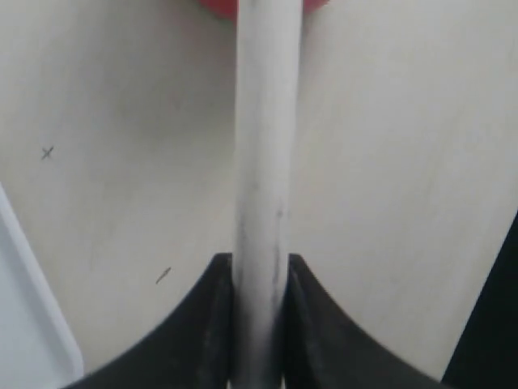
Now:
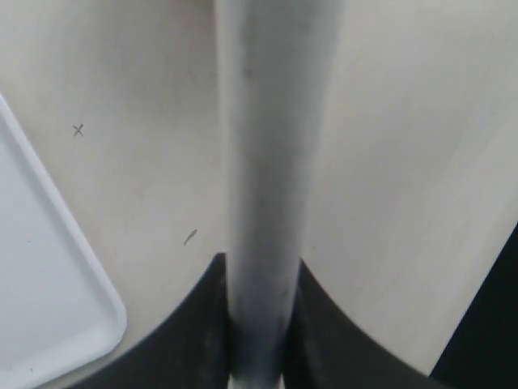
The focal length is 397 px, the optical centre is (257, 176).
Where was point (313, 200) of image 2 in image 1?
[293, 236]
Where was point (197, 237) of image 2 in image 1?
[170, 273]
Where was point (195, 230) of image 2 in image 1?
[169, 268]
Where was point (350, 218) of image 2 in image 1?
[329, 256]
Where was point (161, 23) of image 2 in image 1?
[146, 52]
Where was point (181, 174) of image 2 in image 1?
[156, 205]
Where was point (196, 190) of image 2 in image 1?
[171, 222]
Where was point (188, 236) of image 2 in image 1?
[159, 272]
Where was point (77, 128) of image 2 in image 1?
[46, 151]
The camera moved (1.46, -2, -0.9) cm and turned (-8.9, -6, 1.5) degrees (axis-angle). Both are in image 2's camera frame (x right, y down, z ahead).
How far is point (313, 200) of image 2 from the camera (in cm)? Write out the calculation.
Match in image 1: (293, 236)
Lens distortion: small
With the camera's turn undone = (293, 236) rotated by (8.9, 6, -1.5) degrees = (336, 173)
Parallax in y = 173 - 200 = -27 px
Pixels from centre = 173 - 176 = -3 px
Depth = (focal length * move down - pixels from centre * move ahead) / parallax = (397 * (-2) - (-3) * (-0.9)) / (-27) = (-794 - 2.7) / (-27) = -796.7 / (-27) = 29.5 cm
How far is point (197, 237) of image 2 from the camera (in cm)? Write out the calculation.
Match in image 1: (170, 273)
Lens distortion: small
With the camera's turn undone = (170, 273) rotated by (8.9, 6, -1.5) degrees = (216, 210)
Parallax in y = 210 - 237 = -27 px
Pixels from centre = 210 - 176 = 34 px
Depth = (focal length * move down - pixels from centre * move ahead) / parallax = (397 * (-2) - 34 * (-0.9)) / (-27) = (-794 - (-30.6)) / (-27) = -763.4 / (-27) = 28.3 cm
